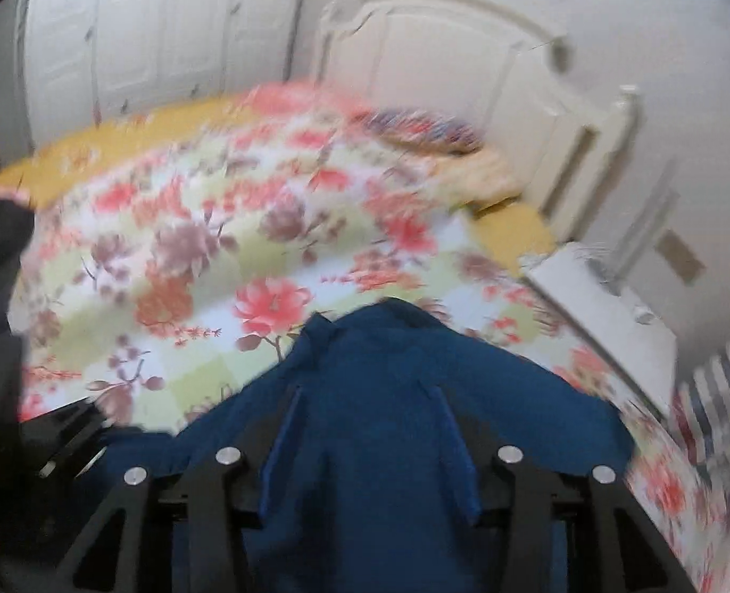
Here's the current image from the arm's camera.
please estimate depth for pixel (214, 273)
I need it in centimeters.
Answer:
31.4 cm
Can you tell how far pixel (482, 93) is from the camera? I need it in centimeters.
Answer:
96.2 cm
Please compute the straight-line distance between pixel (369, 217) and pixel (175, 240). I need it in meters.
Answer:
0.243 m
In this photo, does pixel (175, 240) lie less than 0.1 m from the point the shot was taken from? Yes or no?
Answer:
no
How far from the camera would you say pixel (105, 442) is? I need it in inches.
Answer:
5.8 in
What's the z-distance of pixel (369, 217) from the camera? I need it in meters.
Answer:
0.423 m
